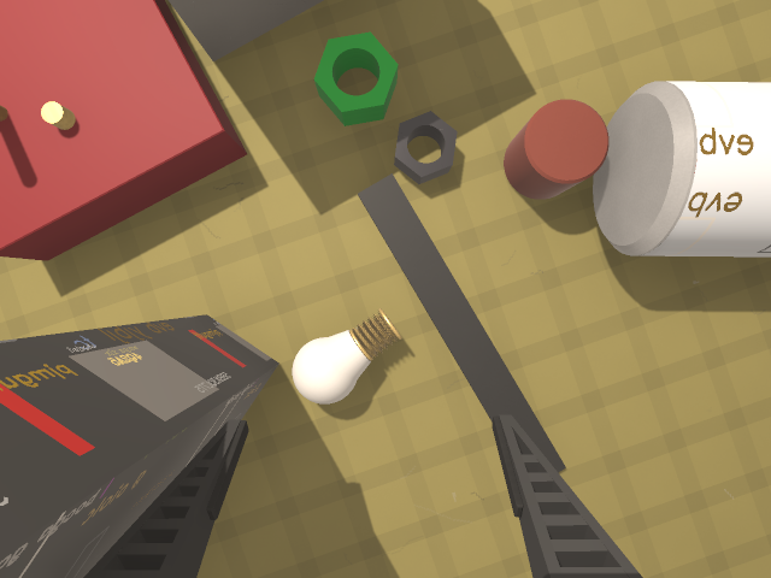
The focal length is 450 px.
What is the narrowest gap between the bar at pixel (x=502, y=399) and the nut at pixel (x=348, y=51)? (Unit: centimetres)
2.6 centimetres
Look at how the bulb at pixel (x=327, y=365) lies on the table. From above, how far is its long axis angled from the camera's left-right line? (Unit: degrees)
36°
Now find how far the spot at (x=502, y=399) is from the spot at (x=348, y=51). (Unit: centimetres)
17.0 centimetres
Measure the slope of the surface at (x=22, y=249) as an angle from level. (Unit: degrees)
90°
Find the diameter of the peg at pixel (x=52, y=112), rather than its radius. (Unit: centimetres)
0.8 centimetres
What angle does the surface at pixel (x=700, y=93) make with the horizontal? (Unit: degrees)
39°
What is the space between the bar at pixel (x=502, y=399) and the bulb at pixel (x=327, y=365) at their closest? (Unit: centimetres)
1.7 centimetres
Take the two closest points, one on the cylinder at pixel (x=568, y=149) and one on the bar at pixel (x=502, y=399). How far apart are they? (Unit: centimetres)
4.5 centimetres
